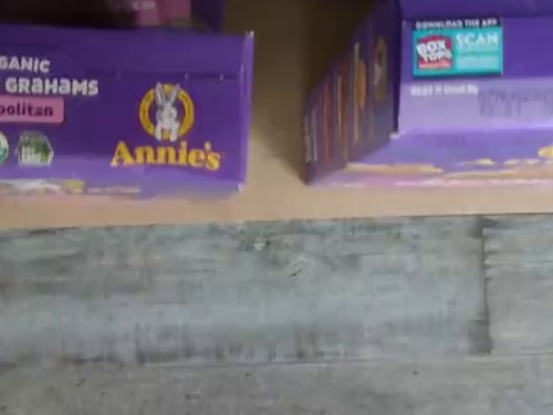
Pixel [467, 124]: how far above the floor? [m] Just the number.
0.27

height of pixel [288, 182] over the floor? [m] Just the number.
0.07

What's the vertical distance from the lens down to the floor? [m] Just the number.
0.49

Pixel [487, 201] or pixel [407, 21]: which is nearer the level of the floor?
pixel [487, 201]

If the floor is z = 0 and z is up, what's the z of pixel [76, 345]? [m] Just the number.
0.00

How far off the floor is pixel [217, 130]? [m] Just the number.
0.27

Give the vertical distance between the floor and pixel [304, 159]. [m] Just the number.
0.07

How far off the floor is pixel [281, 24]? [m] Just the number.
0.07

